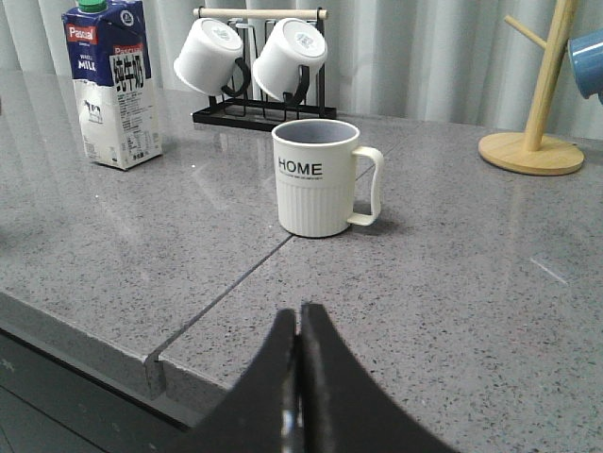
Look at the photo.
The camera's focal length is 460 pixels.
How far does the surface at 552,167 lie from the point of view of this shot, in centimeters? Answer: around 56.1cm
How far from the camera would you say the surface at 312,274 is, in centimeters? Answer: around 39.6cm
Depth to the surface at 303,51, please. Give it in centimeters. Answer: around 64.5cm
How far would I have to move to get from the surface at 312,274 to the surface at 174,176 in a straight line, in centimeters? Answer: around 28.6cm
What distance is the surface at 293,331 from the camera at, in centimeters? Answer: around 9.9cm
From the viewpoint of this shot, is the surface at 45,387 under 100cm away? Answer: yes
